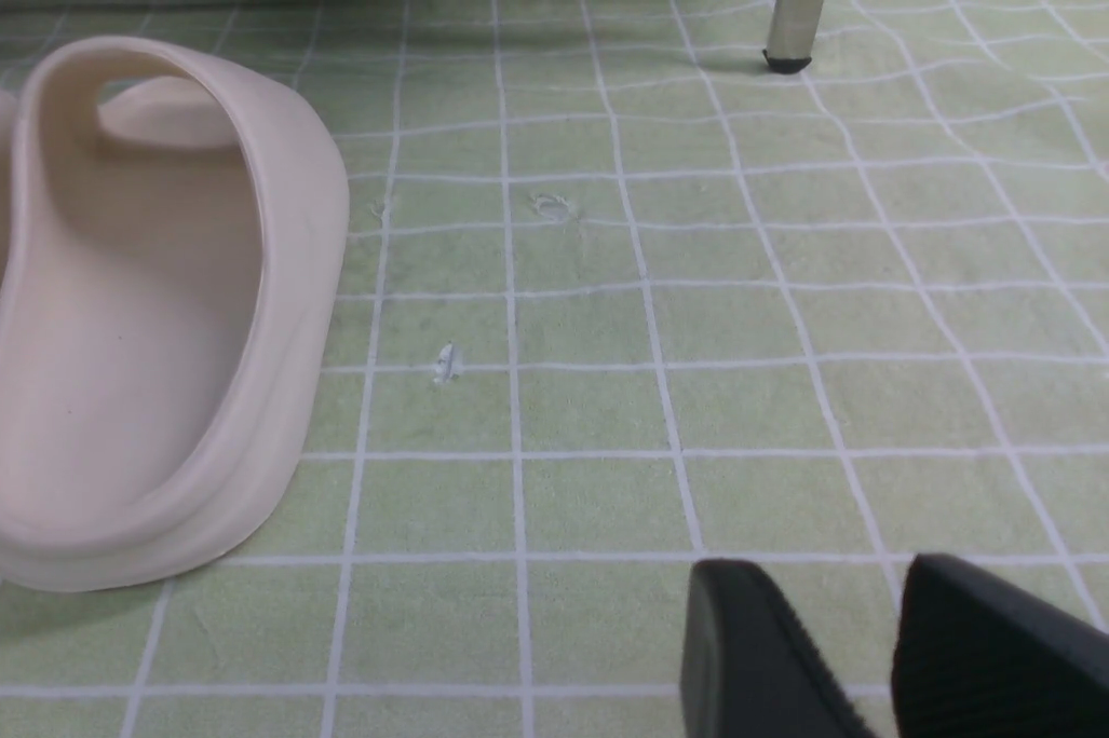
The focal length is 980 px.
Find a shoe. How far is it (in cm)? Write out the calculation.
Position in the image: (137, 429)
Endpoints: (0, 298), (321, 353)
Size in the image = sqrt((321 - 0)^2 + (353 - 298)^2) = 326 px
Physical size: about 10.4 cm
Depth = focal length * physical size / size in the image = 980 * 10.4 / 326 = 31.3 cm
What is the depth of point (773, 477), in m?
0.31
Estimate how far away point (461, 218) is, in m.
0.42
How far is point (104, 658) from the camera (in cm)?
28.1
